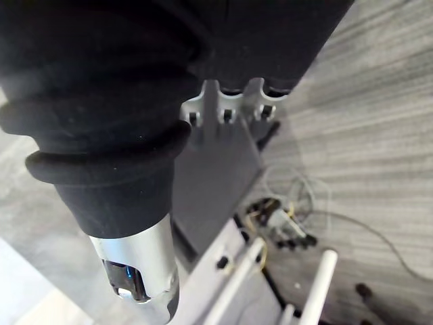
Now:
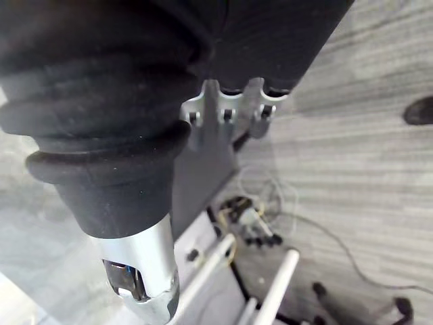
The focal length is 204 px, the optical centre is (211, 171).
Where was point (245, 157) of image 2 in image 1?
[270, 156]
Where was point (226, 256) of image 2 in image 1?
[257, 262]
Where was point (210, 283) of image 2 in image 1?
[244, 290]
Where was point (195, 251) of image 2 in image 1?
[225, 258]
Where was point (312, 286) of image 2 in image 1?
[356, 288]
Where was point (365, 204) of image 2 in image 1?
[407, 194]
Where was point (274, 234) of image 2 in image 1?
[307, 235]
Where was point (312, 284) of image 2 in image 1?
[355, 286]
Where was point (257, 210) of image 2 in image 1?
[286, 211]
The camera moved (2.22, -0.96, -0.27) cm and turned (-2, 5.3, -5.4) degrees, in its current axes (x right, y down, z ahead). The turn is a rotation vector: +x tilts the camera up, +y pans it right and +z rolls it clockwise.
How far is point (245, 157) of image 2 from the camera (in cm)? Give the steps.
Match in image 1: (270, 156)
Lens distortion: small
Without the rotation = (270, 156) rotated by (2, -5.3, 5.4) degrees = (252, 154)
Parallax in x = 252 - 245 = 7 px, too small to triangulate
Estimated depth ≈ 85.3 cm
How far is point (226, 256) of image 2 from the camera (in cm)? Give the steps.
Match in image 1: (257, 262)
Lens distortion: small
Without the rotation = (257, 262) rotated by (2, -5.3, 5.4) degrees = (229, 255)
Parallax in x = 229 - 226 = 3 px, too small to triangulate
Estimated depth ≈ 126.5 cm
